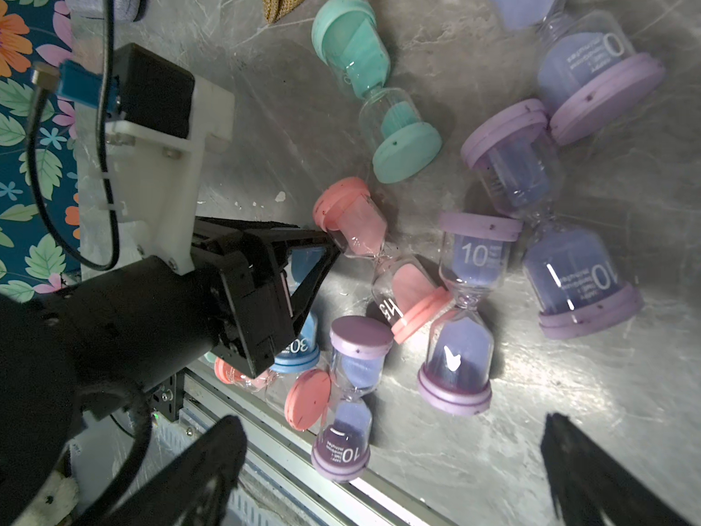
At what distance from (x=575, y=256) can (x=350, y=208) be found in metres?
0.130

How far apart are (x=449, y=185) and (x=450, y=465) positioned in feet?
0.584

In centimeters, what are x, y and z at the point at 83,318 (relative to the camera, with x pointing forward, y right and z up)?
(13.9, -10.9, -2.1)

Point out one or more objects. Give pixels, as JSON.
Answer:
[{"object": "blue hourglass", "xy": [305, 336]}]

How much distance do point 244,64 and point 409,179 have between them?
0.203 m

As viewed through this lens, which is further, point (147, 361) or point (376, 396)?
point (376, 396)

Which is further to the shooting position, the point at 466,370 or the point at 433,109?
the point at 433,109

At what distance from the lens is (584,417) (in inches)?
6.15

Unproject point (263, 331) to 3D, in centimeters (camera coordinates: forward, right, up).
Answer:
(17.1, -4.5, -3.4)

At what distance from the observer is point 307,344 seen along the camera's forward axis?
0.806 ft

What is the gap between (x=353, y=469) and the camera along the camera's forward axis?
0.215m

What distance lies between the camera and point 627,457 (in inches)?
5.76

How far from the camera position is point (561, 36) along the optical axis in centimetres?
12.5

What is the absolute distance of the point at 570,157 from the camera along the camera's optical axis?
150mm

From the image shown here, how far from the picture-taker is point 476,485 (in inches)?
7.73

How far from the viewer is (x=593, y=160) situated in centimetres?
14.5

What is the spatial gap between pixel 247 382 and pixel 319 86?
239 millimetres

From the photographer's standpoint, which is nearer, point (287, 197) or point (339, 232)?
point (339, 232)
